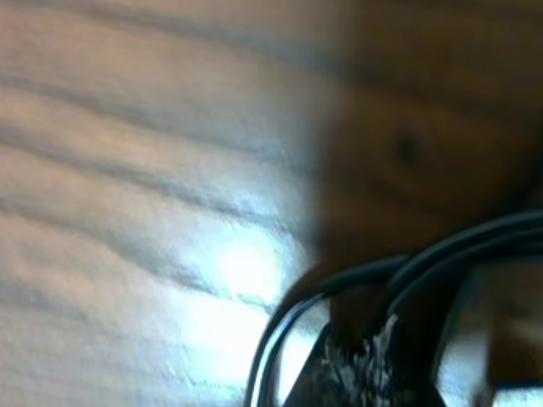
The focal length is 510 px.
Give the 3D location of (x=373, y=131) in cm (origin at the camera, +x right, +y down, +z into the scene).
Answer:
(1.7, -1.2, 8.2)

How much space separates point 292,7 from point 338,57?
1.0 cm

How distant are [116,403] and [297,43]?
0.085 metres

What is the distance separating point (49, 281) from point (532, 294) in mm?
93

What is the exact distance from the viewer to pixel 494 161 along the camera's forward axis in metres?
0.077

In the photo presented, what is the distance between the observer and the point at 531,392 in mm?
84

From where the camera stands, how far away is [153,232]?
100 millimetres

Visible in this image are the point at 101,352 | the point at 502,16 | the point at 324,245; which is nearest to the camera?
the point at 502,16

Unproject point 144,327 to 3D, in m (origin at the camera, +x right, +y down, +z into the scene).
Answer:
(-0.025, 0.025, 0.108)

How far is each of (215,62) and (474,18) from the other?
0.042 m

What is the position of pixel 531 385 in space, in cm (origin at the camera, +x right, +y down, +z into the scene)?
(4.6, 3.2, 8.5)

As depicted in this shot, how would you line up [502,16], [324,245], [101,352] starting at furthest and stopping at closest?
[101,352] → [324,245] → [502,16]

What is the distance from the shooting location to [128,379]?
11.4 cm

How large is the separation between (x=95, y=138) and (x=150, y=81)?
0.051 ft

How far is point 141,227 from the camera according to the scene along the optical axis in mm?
101

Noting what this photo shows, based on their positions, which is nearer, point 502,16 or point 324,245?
point 502,16

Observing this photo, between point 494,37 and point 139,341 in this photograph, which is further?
point 139,341

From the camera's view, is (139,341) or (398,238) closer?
(398,238)

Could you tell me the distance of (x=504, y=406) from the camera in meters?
0.086

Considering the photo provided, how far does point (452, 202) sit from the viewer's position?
0.082 meters

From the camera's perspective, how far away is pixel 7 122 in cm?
10.2

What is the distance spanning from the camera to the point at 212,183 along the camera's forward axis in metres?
0.093

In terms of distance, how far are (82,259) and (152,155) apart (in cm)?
2.8
